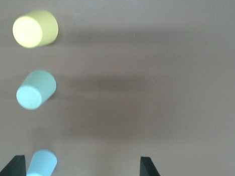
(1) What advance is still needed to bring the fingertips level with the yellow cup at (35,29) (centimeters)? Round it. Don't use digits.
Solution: Twenty-one centimetres
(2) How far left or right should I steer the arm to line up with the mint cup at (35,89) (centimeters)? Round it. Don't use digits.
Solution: Twelve centimetres left
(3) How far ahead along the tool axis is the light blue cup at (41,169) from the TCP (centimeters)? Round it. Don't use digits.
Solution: Thirty-four centimetres
